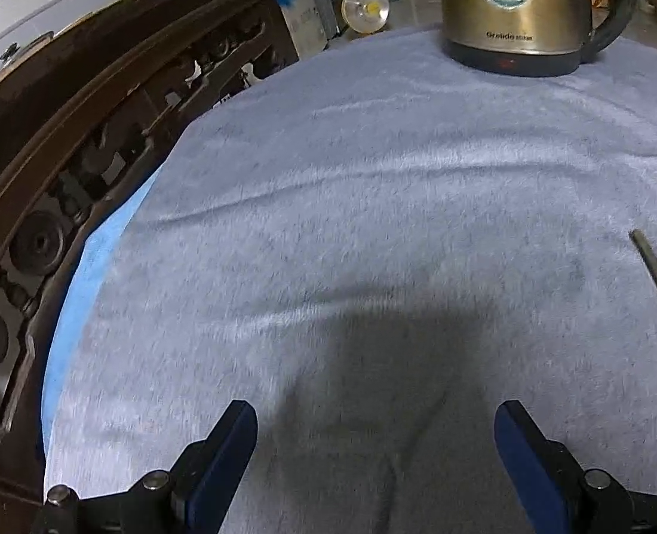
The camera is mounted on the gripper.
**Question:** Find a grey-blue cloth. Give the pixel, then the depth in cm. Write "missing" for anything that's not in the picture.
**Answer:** <433, 186>, 21 centimeters

